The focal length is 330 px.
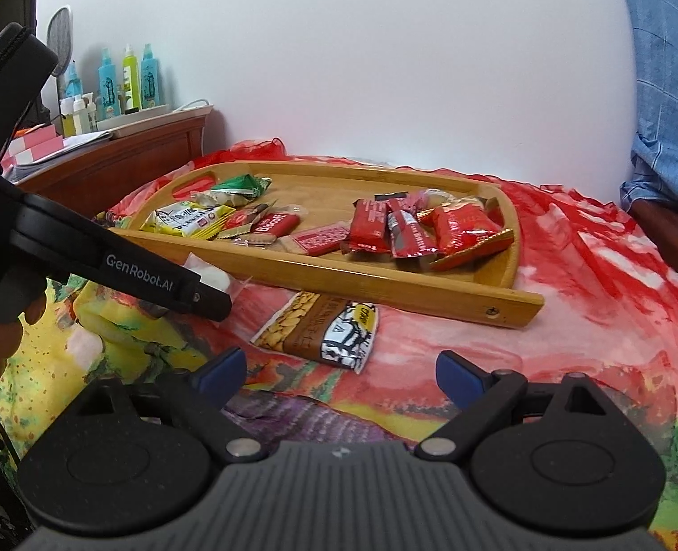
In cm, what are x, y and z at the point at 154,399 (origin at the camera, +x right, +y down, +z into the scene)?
(-4.9, 3.3, 7.5)

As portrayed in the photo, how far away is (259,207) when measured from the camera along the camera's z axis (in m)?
0.30

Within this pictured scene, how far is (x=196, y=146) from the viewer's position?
66.2 centimetres

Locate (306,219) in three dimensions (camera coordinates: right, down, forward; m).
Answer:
(-0.031, -0.054, 0.315)

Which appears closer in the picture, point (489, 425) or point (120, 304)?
point (489, 425)

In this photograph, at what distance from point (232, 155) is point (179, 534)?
76.6 cm

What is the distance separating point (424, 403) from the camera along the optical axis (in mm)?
158

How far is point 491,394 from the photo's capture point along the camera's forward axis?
7.7 cm

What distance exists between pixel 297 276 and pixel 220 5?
0.77 metres

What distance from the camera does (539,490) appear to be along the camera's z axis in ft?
0.13

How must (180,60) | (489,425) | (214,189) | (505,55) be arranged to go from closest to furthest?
(489,425)
(214,189)
(505,55)
(180,60)

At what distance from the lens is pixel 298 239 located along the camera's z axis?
266 mm

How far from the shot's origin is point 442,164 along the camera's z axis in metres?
0.63

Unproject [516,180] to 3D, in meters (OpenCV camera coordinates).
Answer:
(0.362, -0.193, 0.592)

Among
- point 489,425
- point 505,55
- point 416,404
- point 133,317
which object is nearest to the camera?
point 489,425

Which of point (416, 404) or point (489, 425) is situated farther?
point (416, 404)

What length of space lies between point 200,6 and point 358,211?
770 millimetres

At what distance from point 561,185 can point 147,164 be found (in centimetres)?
80.8

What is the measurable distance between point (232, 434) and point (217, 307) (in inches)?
5.07

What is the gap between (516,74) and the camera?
1.590 feet

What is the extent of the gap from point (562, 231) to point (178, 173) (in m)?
0.65

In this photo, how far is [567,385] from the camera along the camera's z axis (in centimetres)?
7.3

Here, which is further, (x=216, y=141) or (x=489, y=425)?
(x=216, y=141)
